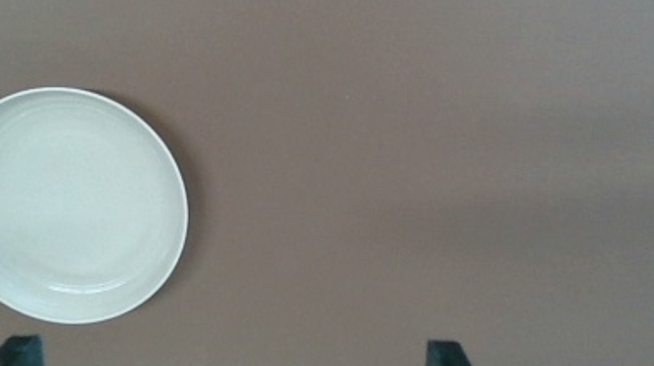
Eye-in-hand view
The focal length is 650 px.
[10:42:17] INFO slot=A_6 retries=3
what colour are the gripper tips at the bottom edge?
the gripper tips are a dark, blackish colour.

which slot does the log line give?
slot A_6

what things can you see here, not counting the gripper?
a plate on a brown surface

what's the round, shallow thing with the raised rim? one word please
plate

Determine the left-right offset of the beige plate at (64,203) from the fingertips. Measure in inches. A rough figure will do. Count right as positive.
-7

What's the along-axis gap between the gripper tips and the beige plate at (64,203)? Measure in inches. A rough figure will do.
15

